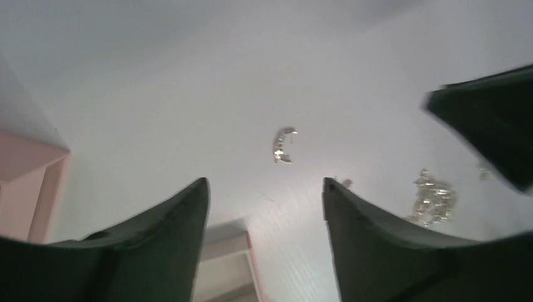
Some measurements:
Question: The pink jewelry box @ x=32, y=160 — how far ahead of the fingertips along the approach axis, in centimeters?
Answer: 4.2cm

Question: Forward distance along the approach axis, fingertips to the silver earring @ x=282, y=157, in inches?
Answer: 3.6in

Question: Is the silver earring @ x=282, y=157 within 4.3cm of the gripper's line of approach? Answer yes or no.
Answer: no

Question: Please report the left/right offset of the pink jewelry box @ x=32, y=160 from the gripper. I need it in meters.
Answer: left: 0.176m

